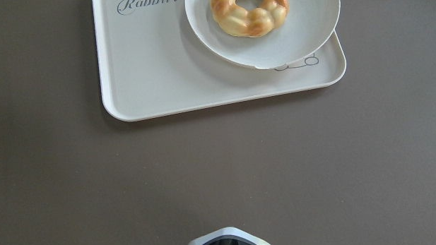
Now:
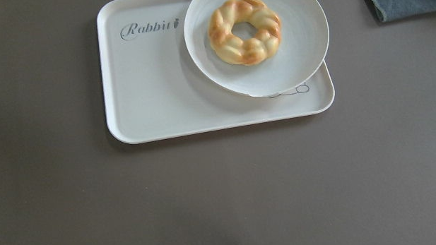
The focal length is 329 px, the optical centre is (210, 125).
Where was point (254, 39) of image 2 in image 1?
[259, 9]
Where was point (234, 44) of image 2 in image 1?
[238, 15]
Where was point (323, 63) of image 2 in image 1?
[333, 33]
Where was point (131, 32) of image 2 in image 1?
[129, 7]
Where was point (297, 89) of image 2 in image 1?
[305, 61]
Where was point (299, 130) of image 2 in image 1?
[309, 105]
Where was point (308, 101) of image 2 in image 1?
[317, 73]
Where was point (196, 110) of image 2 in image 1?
[198, 85]
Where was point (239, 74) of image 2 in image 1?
[244, 47]
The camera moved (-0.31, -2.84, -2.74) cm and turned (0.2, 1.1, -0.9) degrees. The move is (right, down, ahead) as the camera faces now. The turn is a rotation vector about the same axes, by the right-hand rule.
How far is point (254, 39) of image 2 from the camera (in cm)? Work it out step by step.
Same point in image 1: (259, 9)
Lens distortion: small
Without the rotation = (259, 9) rotated by (-0.2, -1.1, 0.9) degrees = (254, 11)
Shift in y = 11 - 39 = -28 px
Pixels from centre = 11 - 125 = -114 px
Depth = (focal length * move down - pixels from centre * move ahead) / shift = (329 * (-2.84) - (-114) * (-2.74)) / (-28) = (-934.36 - 312.36) / (-28) = -1246.72 / (-28) = 44.5 cm
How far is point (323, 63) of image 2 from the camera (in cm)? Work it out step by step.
Same point in image 1: (333, 33)
Lens distortion: small
Without the rotation = (333, 33) rotated by (-0.2, -1.1, 0.9) degrees = (327, 37)
Shift in y = 37 - 63 = -26 px
Pixels from centre = 37 - 125 = -88 px
Depth = (focal length * move down - pixels from centre * move ahead) / shift = (329 * (-2.84) - (-88) * (-2.74)) / (-26) = (-934.36 - 241.12) / (-26) = -1175.48 / (-26) = 45.2 cm
